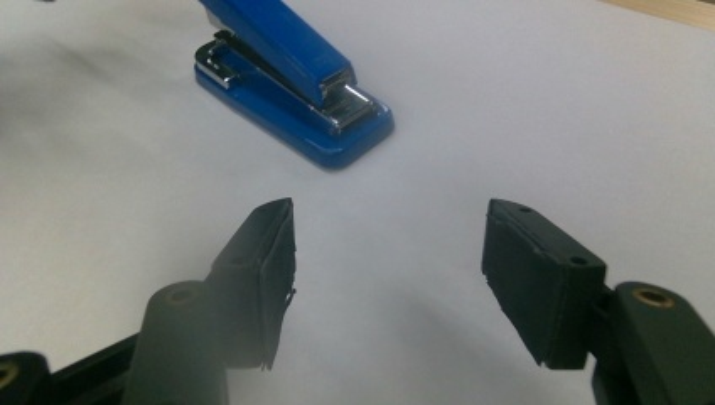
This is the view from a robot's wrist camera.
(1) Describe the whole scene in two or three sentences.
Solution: A blue stapler with shiny metal parts rests on a plain whitish surface near the top of the view. Two dark gripper fingers reach in from the bottom left and bottom right, with an empty gap between them. A strip of light wood-coloured material shows at the top right corner.
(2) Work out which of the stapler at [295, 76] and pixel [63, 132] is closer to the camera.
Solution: the stapler at [295, 76]
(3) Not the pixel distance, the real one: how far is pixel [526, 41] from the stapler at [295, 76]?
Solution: 16.8 centimeters
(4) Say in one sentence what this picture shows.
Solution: A blue stapler sits on a pale surface in front of the open dark jaws of a gripper.
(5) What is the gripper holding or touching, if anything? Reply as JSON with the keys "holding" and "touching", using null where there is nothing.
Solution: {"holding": null, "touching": null}
